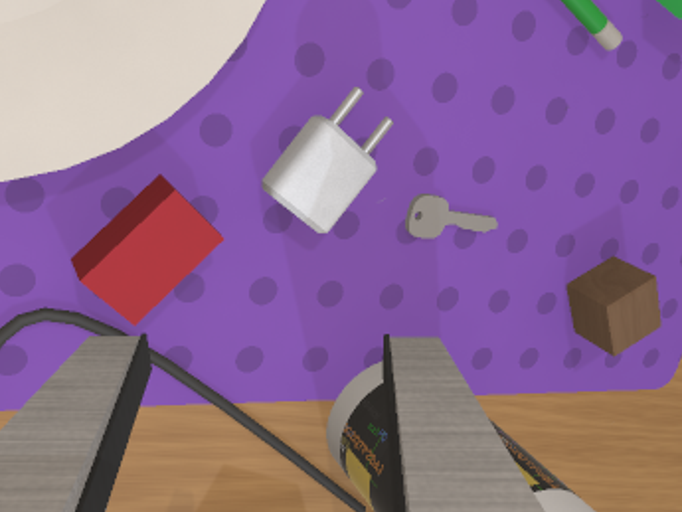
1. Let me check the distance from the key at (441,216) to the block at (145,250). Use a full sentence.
The vector from the key at (441,216) to the block at (145,250) has a length of 13.8 centimeters.
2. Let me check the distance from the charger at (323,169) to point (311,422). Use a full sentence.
The vector from the charger at (323,169) to point (311,422) has a length of 12.9 centimeters.
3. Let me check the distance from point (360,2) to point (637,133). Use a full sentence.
The vector from point (360,2) to point (637,133) has a length of 17.1 centimeters.
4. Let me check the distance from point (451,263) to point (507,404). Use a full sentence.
The vector from point (451,263) to point (507,404) has a length of 10.0 centimeters.
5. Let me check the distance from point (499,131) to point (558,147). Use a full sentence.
The vector from point (499,131) to point (558,147) has a length of 3.7 centimeters.
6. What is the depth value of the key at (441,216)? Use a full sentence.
The range from the camera to the key at (441,216) is 34.9 centimeters.
